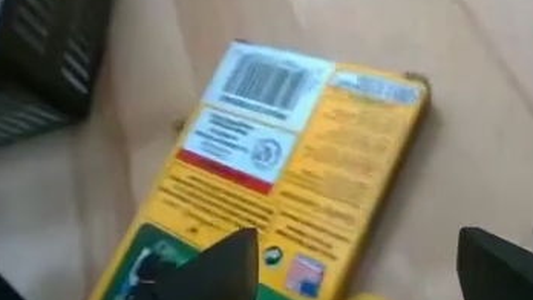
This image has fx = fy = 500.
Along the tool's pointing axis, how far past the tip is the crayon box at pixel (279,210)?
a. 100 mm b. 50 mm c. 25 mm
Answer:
c.
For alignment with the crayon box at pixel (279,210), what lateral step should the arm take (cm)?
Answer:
left by 2.0 cm
